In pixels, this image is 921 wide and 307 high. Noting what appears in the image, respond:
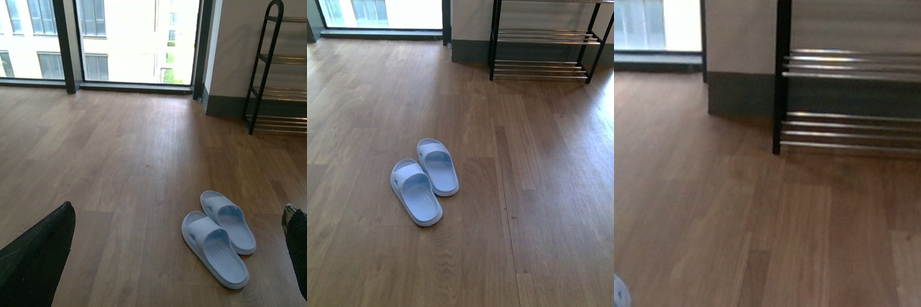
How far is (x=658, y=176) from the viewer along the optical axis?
3.925 ft

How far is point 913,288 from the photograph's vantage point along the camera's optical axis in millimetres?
896

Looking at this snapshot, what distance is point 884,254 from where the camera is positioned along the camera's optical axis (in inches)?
38.48

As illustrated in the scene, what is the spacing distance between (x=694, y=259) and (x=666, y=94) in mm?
815

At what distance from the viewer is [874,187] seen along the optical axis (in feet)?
3.950

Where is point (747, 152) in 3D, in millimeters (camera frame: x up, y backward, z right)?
(-1, -1328, -49)

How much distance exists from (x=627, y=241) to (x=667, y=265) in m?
0.102

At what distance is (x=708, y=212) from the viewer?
1.072m

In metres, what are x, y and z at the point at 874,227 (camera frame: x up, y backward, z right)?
(-0.142, -1.057, 0.203)

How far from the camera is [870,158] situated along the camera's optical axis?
52.35 inches

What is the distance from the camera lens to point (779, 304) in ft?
2.773

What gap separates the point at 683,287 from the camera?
2.853 feet

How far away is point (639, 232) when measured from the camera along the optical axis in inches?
39.33

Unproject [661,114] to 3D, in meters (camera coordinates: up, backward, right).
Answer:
(0.106, -1.514, -0.291)

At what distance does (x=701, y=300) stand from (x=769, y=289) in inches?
4.40

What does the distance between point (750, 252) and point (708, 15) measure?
2.254 ft
